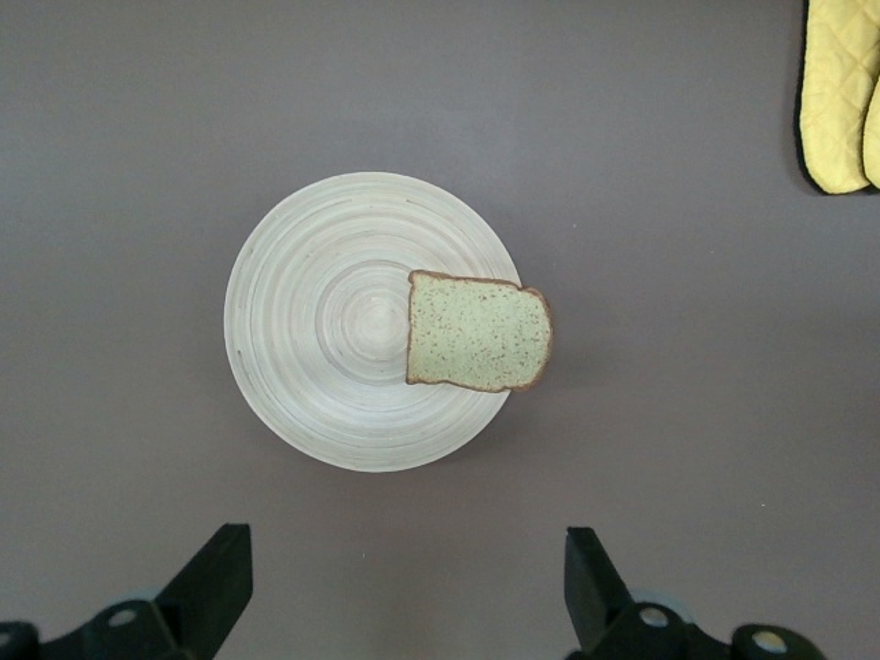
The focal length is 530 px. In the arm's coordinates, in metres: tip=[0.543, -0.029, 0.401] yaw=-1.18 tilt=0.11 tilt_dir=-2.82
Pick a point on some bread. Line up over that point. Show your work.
Bread: pixel (481, 333)
Going straight down, the gripper lands at: (436, 323)
Gap right in the picture ≈ 0.043 m
Gap up in the picture ≈ -0.008 m
Picture right, in the arm's axes = (cos(yaw), sin(yaw)) = (cos(-1.18), sin(-1.18)) = (0.381, -0.925)
Picture up, in the arm's axes = (-sin(yaw), cos(yaw)) = (0.925, 0.381)
Move = gap right * picture right + gap up * picture up = 0.043 * (0.381, -0.925) + (-0.008) * (0.925, 0.381) = (0.009, -0.043) m
Goal = tip + move = (0.543, -0.029) + (0.009, -0.043) = (0.552, -0.072) m
Length of the move = sqrt(0.009^2 + (-0.043)^2) = 0.044 m
Lined up to begin with (within 0.02 m)? 0.044 >= 0.02, so no
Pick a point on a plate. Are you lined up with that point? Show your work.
Plate: pixel (316, 316)
Going straight down, the gripper lands at: (436, 323)
Gap right in the picture ≈ -0.125 m
Gap up in the picture ≈ 0.005 m
Picture right, in the arm's axes = (cos(yaw), sin(yaw)) = (cos(-1.18), sin(-1.18)) = (0.381, -0.925)
Picture up, in the arm's axes = (-sin(yaw), cos(yaw)) = (0.925, 0.381)
Move = gap right * picture right + gap up * picture up = -0.125 * (0.381, -0.925) + 0.005 * (0.925, 0.381) = (-0.043, 0.118) m
Goal = tip + move = (0.543, -0.029) + (-0.043, 0.118) = (0.500, 0.089) m
Length of the move = sqrt((-0.043)^2 + 0.118^2) = 0.126 m
Lined up (within 0.02 m)? 0.126 >= 0.02, so no
